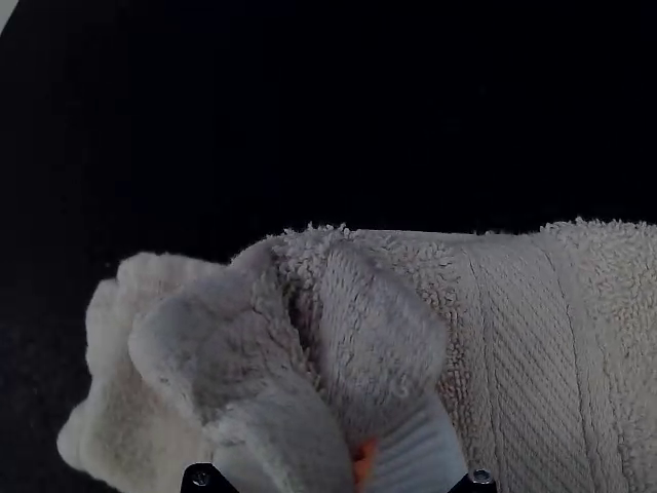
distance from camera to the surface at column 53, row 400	24.7 centimetres
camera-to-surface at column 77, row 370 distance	24.4 centimetres
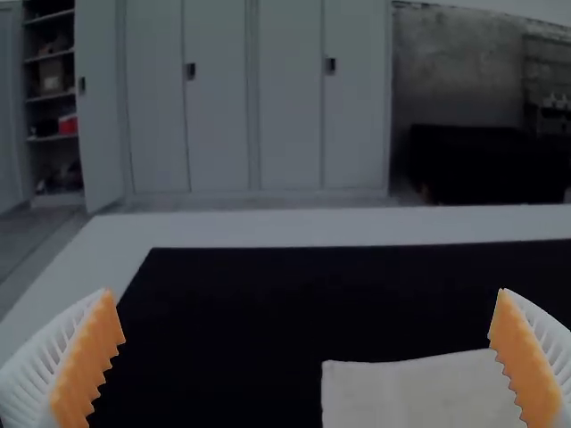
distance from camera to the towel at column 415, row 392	49.7 centimetres
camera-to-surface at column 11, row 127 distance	312.1 centimetres
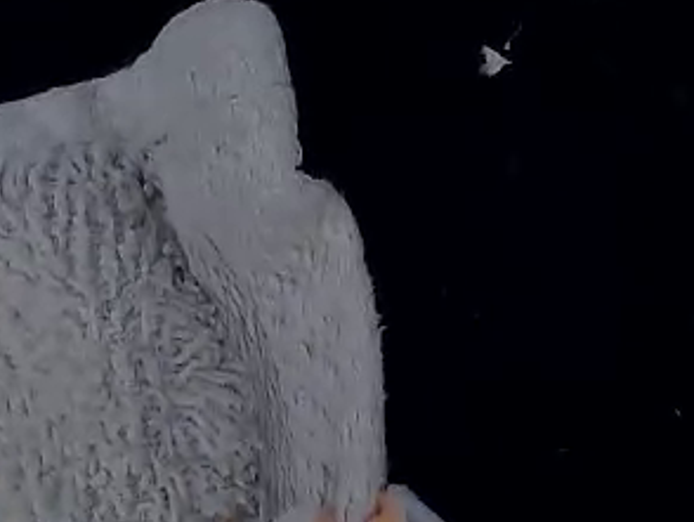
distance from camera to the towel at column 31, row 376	12.7 centimetres
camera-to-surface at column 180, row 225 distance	12.0 centimetres
